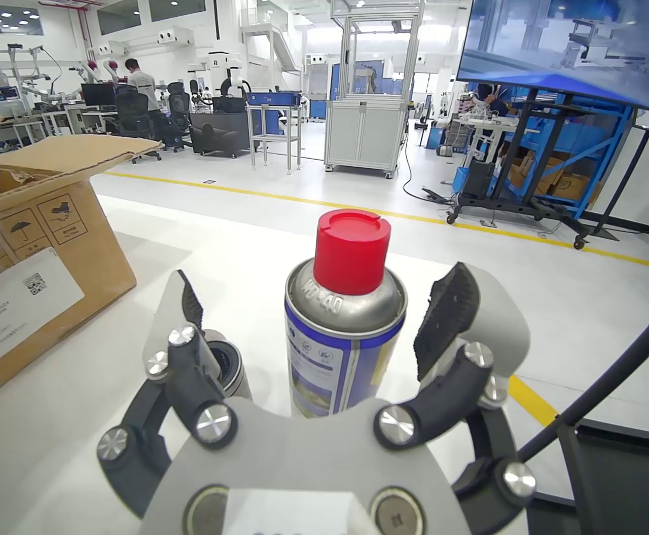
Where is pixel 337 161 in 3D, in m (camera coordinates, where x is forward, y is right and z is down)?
(3.172, 0.309, -1.269)

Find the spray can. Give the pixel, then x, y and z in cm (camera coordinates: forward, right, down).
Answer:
(344, 323), at (10.8, 1.3, 3.0)

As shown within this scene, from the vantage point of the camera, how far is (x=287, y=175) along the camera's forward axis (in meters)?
3.187

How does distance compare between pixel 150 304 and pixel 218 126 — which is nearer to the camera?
pixel 150 304

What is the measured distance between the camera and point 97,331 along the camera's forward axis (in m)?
0.293

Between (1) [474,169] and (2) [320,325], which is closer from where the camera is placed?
(2) [320,325]

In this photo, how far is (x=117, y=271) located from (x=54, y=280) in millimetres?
72

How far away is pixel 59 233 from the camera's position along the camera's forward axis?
0.259m

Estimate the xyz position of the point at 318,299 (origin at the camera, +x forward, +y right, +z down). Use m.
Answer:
(0.114, 0.002, 0.020)

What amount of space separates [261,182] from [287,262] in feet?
8.838

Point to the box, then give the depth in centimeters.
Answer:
[61, 228], 25.9 centimeters

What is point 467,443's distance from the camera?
0.197 metres

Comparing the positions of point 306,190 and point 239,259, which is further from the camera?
point 306,190

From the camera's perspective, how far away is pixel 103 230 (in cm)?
30.1

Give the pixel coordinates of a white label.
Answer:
(36, 290)

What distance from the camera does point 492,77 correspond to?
1549mm

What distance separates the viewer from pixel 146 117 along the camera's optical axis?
388.4 cm

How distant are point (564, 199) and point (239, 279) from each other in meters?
3.117

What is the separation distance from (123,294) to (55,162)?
0.206 meters

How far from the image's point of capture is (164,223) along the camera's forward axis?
0.522m
